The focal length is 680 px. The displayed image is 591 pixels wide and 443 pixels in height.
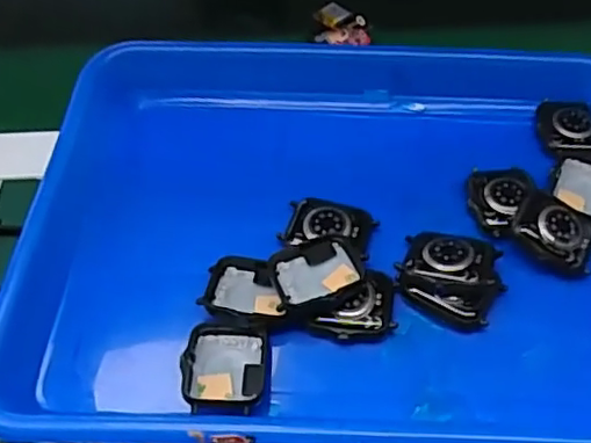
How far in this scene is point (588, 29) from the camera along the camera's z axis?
3.280 ft

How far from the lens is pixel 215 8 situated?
3.699 feet

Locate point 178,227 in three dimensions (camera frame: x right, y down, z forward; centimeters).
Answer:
(-6.6, 0.4, 39.1)

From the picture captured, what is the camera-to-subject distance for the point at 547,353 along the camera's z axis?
31.5 cm

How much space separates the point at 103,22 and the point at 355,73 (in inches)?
29.04

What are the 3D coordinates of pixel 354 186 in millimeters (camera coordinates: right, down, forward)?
(35, -21, 405)

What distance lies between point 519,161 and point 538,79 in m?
0.064

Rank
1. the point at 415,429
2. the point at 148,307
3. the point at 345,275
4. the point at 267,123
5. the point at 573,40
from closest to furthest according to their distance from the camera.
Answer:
1. the point at 415,429
2. the point at 345,275
3. the point at 148,307
4. the point at 267,123
5. the point at 573,40

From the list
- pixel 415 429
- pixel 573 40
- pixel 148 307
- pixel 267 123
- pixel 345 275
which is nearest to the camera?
pixel 415 429

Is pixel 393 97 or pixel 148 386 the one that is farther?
pixel 393 97

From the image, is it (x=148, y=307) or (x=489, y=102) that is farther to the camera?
(x=489, y=102)

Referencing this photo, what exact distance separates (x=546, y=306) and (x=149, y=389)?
0.657 ft

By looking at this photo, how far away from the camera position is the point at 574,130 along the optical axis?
38.7cm

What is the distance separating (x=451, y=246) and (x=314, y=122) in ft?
0.438

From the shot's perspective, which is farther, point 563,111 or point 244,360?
point 563,111

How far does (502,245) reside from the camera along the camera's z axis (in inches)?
13.59

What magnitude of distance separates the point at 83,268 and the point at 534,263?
22.8 centimetres

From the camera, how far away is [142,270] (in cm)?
37.4

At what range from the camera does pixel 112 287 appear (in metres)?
0.360

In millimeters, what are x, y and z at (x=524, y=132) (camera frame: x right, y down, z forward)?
(135, -53, 398)

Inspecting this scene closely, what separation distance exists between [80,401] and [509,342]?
0.668ft

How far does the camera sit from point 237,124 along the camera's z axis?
41.1cm

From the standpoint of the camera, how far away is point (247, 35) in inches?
45.96
